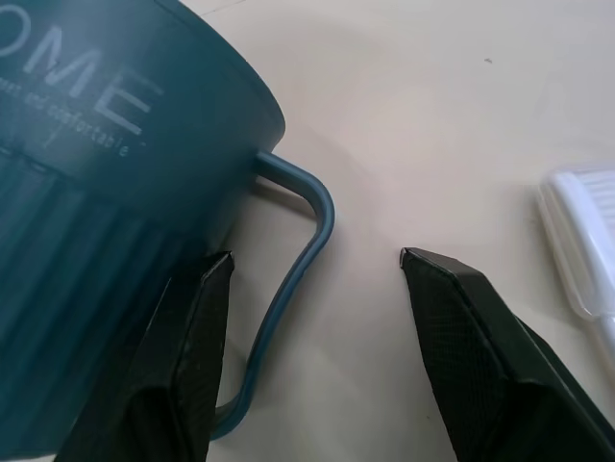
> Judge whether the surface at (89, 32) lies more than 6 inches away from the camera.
No
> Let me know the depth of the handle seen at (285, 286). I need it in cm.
9.4
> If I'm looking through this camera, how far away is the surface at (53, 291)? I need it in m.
0.068
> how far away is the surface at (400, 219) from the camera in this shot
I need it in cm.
10.7
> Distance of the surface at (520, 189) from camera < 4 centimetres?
No
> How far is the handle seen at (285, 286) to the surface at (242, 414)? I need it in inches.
1.3
